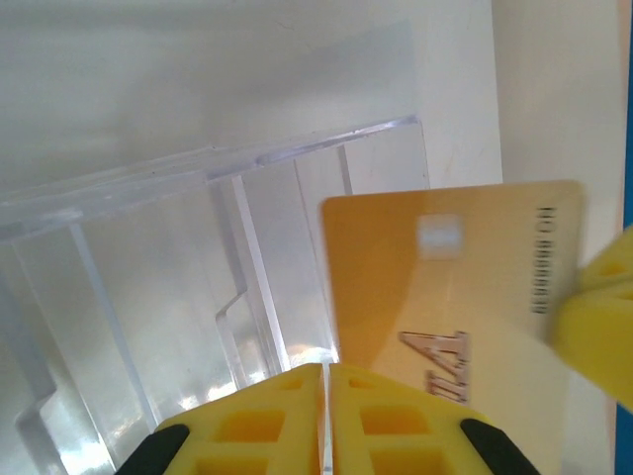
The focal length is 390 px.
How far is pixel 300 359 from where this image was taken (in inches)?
6.77

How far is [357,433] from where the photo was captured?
0.060 metres

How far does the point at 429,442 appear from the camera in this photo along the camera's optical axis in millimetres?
57

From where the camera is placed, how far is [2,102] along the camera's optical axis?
0.086 m

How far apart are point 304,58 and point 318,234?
78 mm

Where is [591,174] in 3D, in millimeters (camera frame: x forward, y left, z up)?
(480, -343, 78)

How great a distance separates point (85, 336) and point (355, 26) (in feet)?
0.618

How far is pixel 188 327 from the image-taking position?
0.411ft

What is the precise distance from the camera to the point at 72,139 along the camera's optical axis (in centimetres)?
9.7

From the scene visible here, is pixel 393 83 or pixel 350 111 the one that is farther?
pixel 393 83

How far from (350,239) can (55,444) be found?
89 mm

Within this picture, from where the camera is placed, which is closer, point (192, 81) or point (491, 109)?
point (192, 81)

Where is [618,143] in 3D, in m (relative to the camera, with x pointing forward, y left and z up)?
(0.455, -0.357, 0.110)

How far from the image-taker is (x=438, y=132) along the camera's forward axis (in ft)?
0.998

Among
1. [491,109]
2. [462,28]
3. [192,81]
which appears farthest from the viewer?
[491,109]

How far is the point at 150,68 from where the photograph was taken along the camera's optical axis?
113 millimetres

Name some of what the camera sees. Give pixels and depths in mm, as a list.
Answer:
- tan credit card (444, 287): 93 mm

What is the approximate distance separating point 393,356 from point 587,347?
0.144 ft
